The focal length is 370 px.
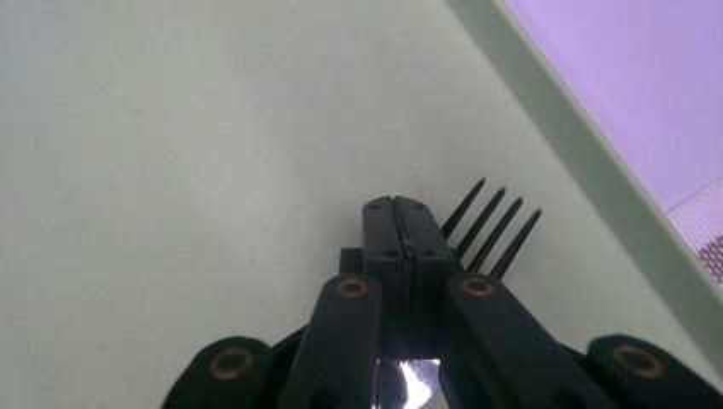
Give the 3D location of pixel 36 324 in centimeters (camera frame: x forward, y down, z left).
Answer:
(10.7, 3.5, 9.4)

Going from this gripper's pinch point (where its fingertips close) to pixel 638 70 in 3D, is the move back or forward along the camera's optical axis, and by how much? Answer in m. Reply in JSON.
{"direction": "forward", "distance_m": 0.022}

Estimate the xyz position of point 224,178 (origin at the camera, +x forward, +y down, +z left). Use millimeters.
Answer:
(118, -8, 44)

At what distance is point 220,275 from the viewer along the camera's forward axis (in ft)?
0.366

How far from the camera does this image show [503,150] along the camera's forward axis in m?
0.123

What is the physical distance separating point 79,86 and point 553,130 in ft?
0.518

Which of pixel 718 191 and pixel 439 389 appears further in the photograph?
pixel 718 191

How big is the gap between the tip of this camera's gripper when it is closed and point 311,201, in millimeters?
26

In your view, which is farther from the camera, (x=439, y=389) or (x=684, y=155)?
(x=684, y=155)

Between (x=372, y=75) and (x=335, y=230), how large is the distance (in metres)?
0.055

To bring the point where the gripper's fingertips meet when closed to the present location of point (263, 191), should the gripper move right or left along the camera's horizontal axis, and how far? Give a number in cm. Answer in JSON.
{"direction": "left", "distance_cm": 4.0}

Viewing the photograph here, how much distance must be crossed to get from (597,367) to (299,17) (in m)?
0.132

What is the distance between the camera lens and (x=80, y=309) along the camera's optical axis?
0.108 metres

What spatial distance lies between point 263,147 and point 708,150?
0.153m

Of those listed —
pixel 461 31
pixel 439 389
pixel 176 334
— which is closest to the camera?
pixel 439 389

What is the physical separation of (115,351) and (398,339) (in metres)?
0.085

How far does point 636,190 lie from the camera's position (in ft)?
0.360

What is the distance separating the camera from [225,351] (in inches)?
2.26

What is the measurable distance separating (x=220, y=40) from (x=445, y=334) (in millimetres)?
120

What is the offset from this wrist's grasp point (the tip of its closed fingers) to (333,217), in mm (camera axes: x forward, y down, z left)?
(4, -2, 17)

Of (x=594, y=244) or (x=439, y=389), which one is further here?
(x=594, y=244)

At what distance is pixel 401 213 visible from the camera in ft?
0.294

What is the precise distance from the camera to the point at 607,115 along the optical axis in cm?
13.0

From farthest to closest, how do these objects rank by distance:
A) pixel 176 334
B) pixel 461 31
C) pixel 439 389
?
pixel 461 31 > pixel 176 334 > pixel 439 389

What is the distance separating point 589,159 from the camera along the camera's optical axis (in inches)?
4.56

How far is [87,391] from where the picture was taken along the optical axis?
0.339 feet

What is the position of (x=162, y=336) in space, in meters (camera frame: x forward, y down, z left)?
(0.107, 0.039, 0.058)
